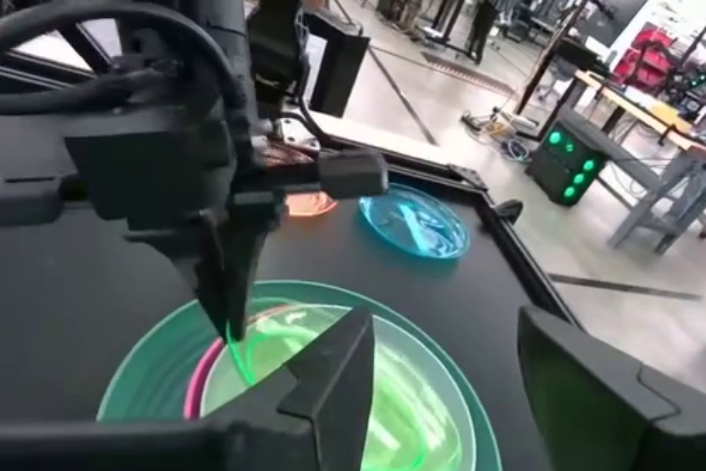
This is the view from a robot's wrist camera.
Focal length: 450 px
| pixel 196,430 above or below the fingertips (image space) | below |
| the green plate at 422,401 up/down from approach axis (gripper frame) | 16.3 cm down |
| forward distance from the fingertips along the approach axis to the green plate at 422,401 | 17.3 cm |
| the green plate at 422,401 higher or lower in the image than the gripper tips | lower |
